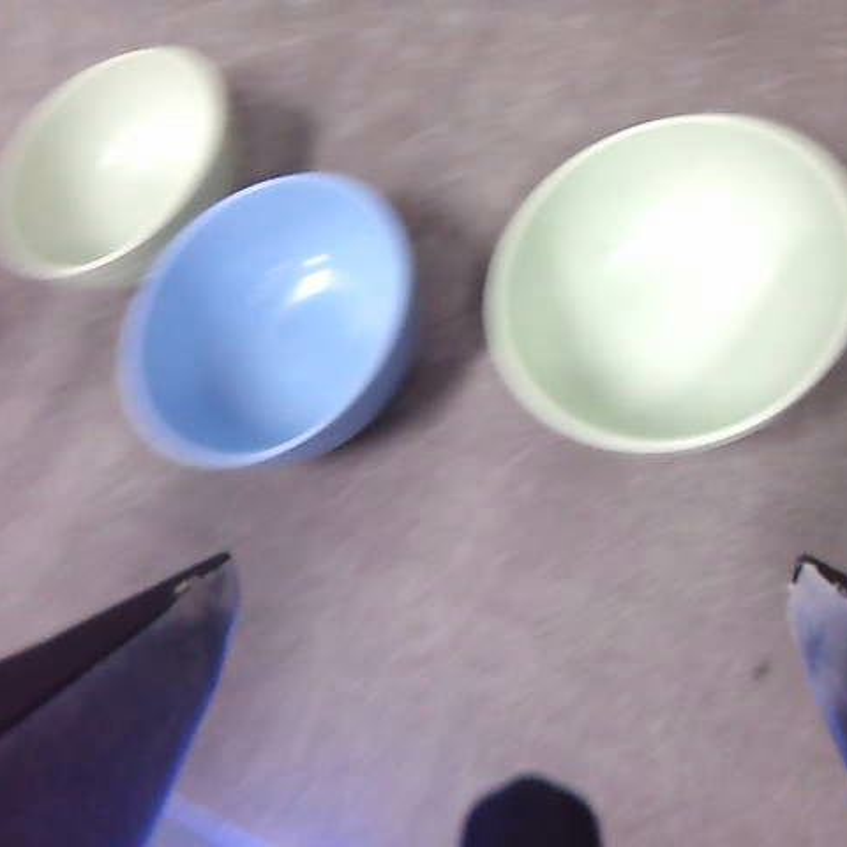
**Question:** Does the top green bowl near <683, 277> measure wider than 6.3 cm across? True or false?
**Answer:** True

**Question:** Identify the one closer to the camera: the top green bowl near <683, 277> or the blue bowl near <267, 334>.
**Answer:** The top green bowl sits closer.

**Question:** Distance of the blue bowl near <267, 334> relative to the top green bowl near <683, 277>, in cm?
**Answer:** The distance is about 20.8 cm.

